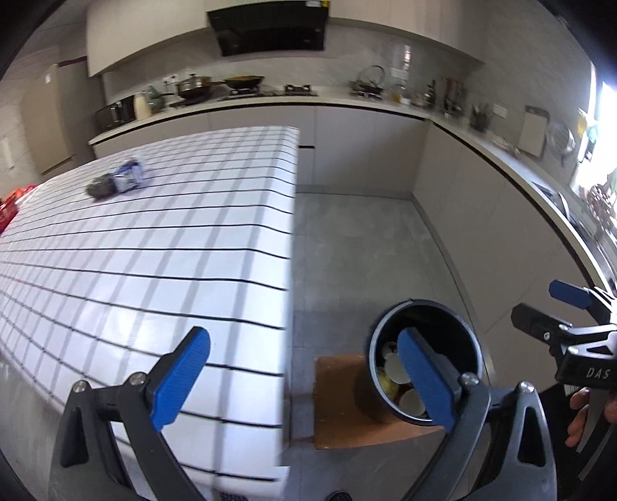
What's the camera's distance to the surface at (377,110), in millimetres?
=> 1345 mm, roughly.
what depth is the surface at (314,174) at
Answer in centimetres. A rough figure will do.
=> Around 175 cm.
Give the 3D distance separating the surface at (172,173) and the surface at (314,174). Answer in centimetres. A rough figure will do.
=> The distance is about 153 cm.
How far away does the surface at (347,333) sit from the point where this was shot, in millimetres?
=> About 1076 mm from the camera.
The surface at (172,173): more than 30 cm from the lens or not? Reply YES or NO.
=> YES
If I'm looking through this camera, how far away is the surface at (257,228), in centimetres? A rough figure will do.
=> 25 cm, roughly.
